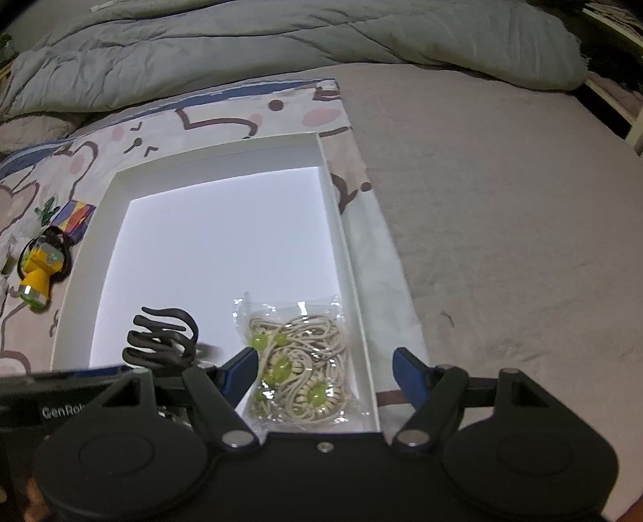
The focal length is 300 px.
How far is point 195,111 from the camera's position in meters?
0.418

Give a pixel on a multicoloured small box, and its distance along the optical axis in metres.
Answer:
[74,215], 0.313 metres

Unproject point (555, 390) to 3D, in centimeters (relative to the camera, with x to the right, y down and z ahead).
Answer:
(22.5, 11.1, 21.8)

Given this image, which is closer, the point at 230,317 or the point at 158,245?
the point at 230,317

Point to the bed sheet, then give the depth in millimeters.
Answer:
[502, 201], 345 millimeters

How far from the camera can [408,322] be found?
229 millimetres

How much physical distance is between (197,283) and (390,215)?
22.0 centimetres

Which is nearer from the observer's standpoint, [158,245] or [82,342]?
[82,342]

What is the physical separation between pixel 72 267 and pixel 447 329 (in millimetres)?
450

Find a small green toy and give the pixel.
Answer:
(46, 207)

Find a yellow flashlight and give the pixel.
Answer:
(36, 277)

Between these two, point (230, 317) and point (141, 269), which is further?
point (141, 269)

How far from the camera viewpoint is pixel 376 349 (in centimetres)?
22.5

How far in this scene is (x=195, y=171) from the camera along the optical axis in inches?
13.05

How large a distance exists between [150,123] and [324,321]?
47.6cm

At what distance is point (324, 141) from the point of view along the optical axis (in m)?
0.364

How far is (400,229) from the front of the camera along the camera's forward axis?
1.058ft

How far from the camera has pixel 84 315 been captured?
0.232 m

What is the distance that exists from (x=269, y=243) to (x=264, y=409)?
165 mm

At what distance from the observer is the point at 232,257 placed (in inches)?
11.28

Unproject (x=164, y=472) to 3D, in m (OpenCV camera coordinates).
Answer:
(-0.030, 0.036, 0.040)
